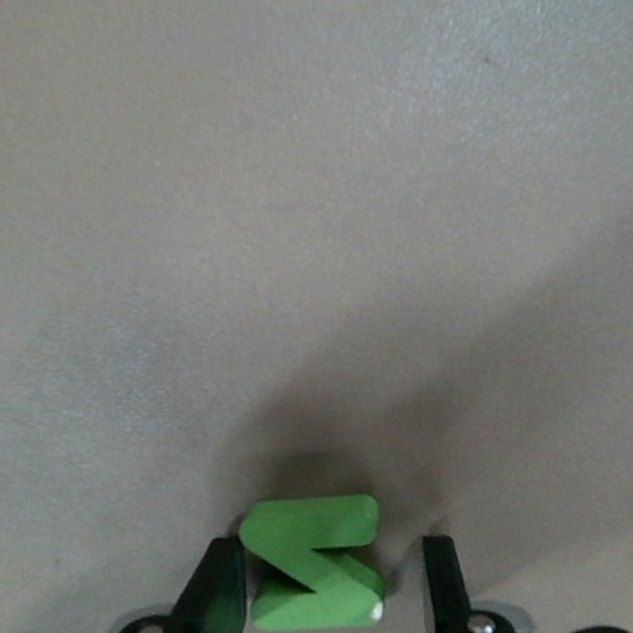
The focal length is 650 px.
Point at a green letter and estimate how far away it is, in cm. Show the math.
Location: (315, 563)
Opposite edges: (307, 499), (316, 628)
Apparent size = sqrt((316 - 307)^2 + (628 - 499)^2) = 129 px
Physical size ≈ 3.1 cm
Depth = focal length * physical size / apparent size = 650 * 3.1 / 129 = 15.6 cm
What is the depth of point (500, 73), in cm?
13.9
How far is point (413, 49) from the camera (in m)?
0.139
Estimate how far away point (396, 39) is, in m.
0.139
